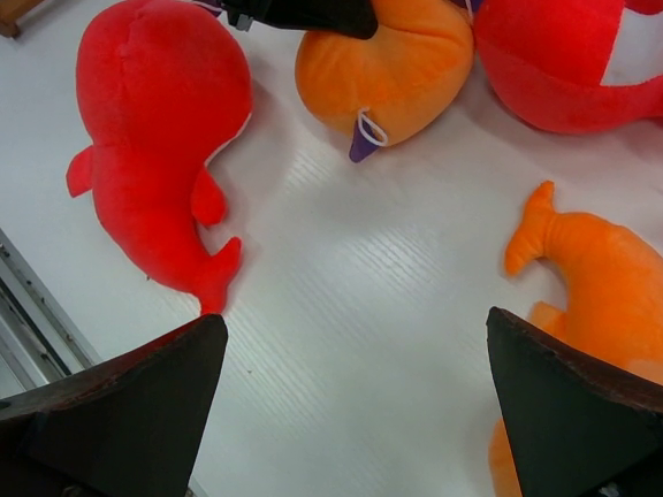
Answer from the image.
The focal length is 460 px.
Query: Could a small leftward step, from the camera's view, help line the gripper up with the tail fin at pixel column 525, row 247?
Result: No
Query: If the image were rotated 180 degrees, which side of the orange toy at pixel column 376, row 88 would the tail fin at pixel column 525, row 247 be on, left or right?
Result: Left
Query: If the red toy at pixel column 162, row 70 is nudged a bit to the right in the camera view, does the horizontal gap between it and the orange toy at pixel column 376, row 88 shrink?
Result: Yes
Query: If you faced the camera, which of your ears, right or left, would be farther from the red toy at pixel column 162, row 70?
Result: Left
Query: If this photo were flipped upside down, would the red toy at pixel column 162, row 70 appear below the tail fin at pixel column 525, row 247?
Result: Yes
